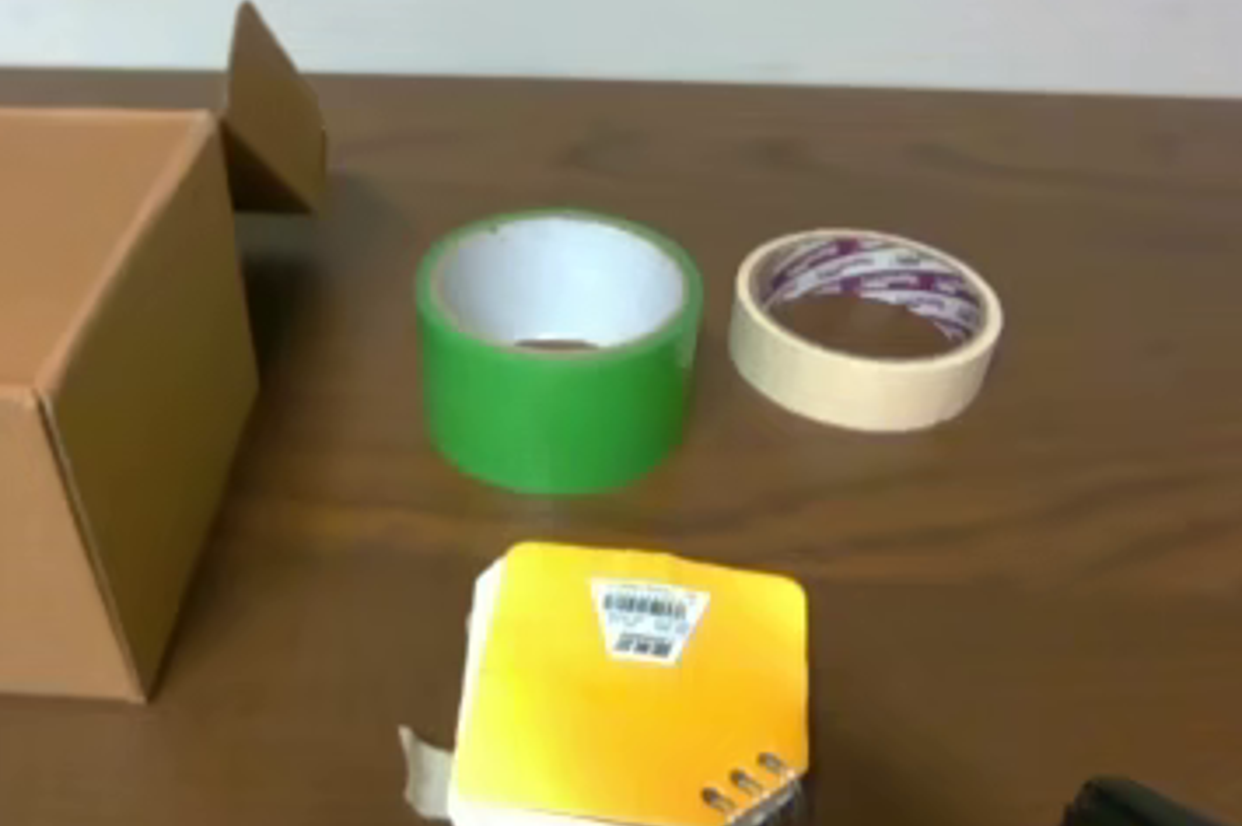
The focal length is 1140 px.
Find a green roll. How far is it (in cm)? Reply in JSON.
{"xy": [558, 288], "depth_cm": 39.8}
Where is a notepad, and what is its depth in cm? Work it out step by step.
Position in the image: (634, 684)
Edge pixels: (464, 691), (806, 719)
Size in pixels = sqrt((806 - 464)^2 + (719 - 691)^2) = 343 px
Physical size ≈ 8.1 cm
Distance from the camera = focal length * physical size / size in pixels = 1140 * 8.1 / 343 = 26.9 cm
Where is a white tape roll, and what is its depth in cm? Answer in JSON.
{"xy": [876, 393], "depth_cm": 37.0}
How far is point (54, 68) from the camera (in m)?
0.610
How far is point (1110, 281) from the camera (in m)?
0.448
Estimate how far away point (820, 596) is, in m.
0.320
